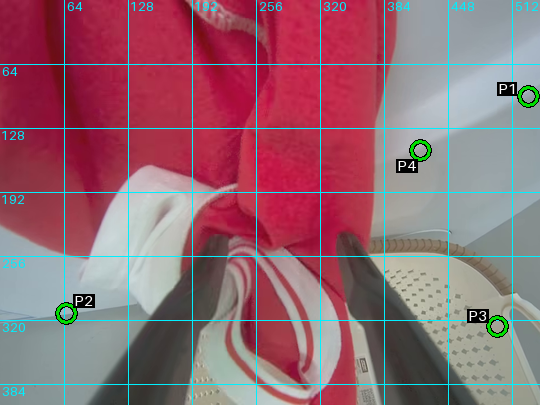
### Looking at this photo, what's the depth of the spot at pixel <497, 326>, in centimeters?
19.4 centimetres

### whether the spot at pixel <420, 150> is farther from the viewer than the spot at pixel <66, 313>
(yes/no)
no

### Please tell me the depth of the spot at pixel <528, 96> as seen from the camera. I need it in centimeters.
14.2 centimetres

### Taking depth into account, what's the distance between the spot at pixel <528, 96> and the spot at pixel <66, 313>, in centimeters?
48.3 centimetres

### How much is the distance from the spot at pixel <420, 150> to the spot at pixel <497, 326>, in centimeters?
15.5 centimetres

